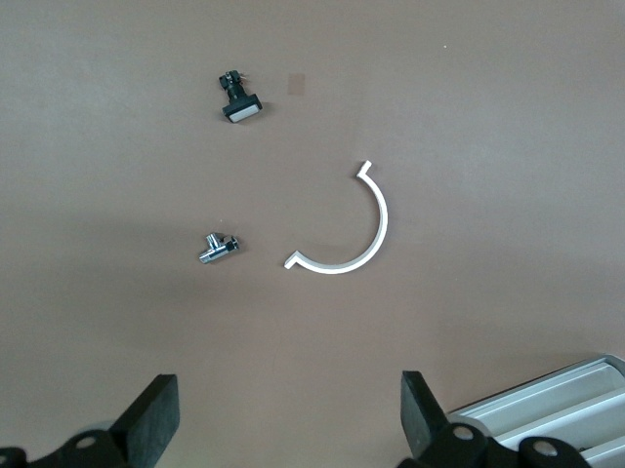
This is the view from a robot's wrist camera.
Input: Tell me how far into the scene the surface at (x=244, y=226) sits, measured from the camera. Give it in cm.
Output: 56.1cm
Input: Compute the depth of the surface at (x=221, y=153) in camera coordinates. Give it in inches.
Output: 21.4in
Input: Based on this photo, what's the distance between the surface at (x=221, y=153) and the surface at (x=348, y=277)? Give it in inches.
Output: 10.3in
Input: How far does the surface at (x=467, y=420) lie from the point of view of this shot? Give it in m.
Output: 0.595m
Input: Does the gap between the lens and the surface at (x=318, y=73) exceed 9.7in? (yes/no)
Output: yes
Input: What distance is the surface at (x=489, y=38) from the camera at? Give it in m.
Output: 0.525m
